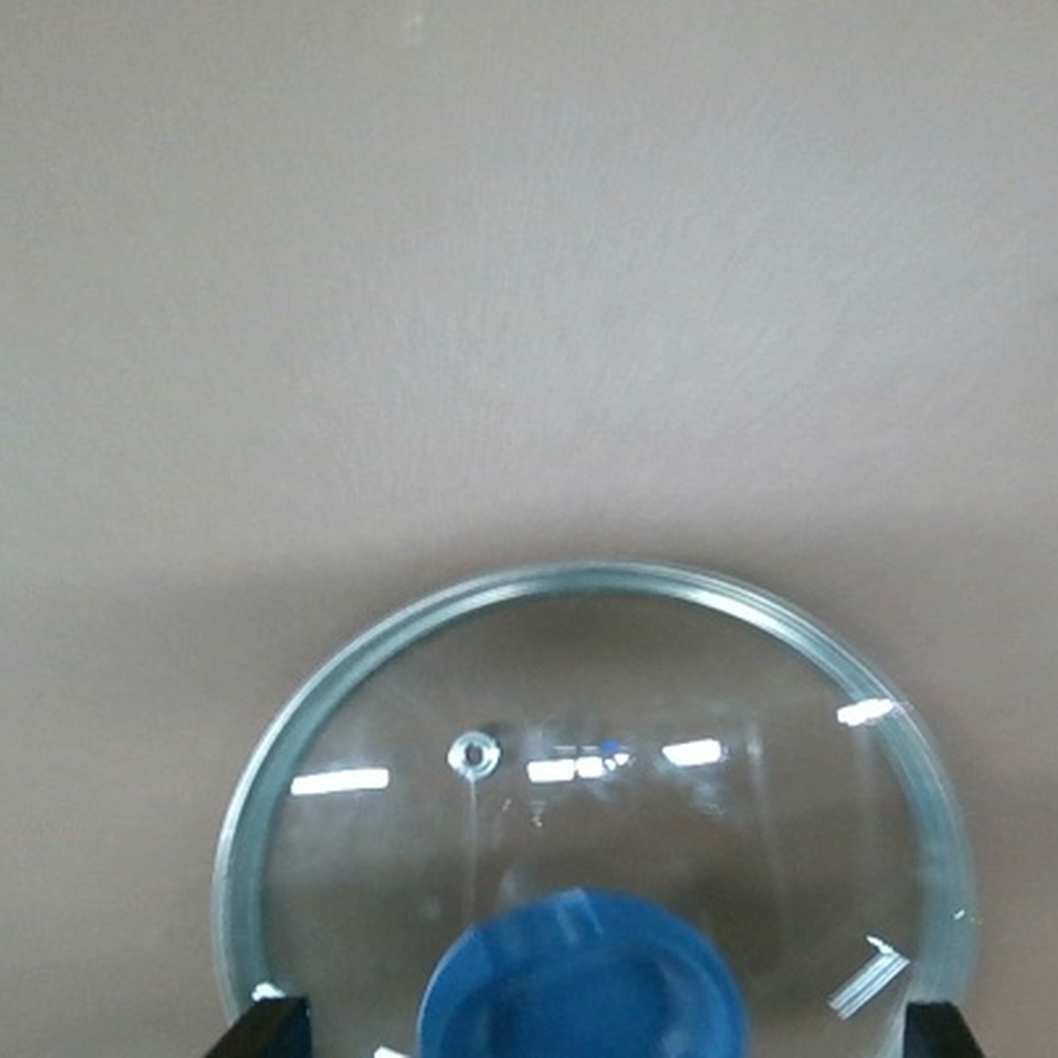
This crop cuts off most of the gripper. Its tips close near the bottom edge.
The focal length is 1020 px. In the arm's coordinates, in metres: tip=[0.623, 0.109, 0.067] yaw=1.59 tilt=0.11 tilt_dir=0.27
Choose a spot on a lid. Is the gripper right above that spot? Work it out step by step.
Lid: pixel (595, 849)
Where the gripper would land: (622, 847)
Offset right in the picture ≈ -0.006 m
Offset up in the picture ≈ 0.000 m
Picture right, in the arm's axes = (cos(yaw), sin(yaw)) = (cos(1.59), sin(1.59)) = (-0.019, 1.000)
Picture up, in the arm's axes = (-sin(yaw), cos(yaw)) = (-1.000, -0.019)
Move = offset right · picture right + offset up · picture up = -0.006 · (-0.019, 1.000) + 0.000 · (-1.000, -0.019) = (0.000, -0.006) m
New position = tip + move = (0.623, 0.109) + (0.000, -0.006) = (0.623, 0.103) m
Distance to move = √(0.000² + (-0.006)²) = 0.006 m
Lined up (within 0.02 m)? 0.006 < 0.02, so yes
